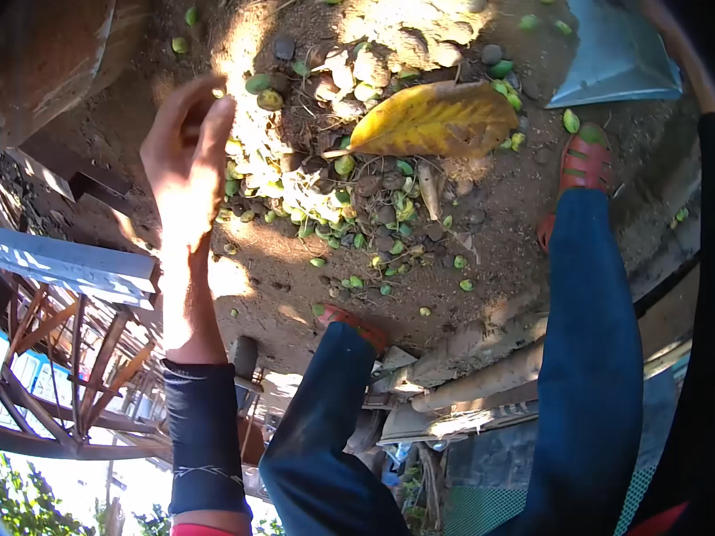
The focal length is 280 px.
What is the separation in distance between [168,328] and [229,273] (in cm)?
55.8

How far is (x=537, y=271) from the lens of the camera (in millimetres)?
463

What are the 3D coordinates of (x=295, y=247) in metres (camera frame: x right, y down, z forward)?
(-0.136, -0.044, 0.595)

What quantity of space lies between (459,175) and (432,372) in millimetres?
657

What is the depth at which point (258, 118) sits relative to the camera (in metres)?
0.273

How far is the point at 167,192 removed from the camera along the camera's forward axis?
16.1 cm

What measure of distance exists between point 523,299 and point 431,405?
59.6 cm

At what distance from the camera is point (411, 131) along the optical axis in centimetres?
25.8

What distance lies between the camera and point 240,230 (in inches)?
22.95

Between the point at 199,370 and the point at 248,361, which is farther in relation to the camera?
the point at 248,361

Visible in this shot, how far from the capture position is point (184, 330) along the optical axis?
0.678 feet

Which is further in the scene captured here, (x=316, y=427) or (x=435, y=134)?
(x=316, y=427)

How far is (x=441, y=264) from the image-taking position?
21.24 inches

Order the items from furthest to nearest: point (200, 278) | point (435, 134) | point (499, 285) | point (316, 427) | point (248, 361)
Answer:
point (248, 361)
point (499, 285)
point (316, 427)
point (435, 134)
point (200, 278)

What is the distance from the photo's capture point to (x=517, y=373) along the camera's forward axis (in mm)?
557

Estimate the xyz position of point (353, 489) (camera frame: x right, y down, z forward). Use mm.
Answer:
(2, 393, 369)

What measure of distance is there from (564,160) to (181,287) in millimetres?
497

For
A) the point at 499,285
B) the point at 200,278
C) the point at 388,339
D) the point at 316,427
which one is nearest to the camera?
the point at 200,278

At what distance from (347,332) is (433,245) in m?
0.339

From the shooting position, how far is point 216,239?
0.621m

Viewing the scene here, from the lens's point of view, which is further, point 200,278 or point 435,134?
point 435,134

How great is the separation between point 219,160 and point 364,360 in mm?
618

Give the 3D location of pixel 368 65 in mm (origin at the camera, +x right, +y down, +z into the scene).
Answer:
(13, -179, 194)
